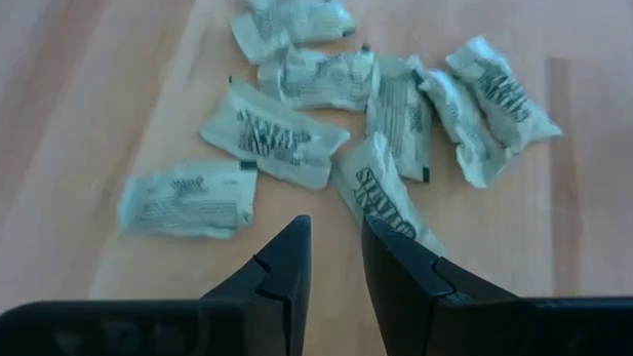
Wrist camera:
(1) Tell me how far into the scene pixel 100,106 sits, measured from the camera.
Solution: 148 mm
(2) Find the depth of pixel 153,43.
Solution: 159 mm
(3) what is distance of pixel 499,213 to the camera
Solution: 137 mm
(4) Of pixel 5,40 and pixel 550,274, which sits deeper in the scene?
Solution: pixel 5,40
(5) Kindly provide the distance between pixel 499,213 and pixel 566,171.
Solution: 37 mm
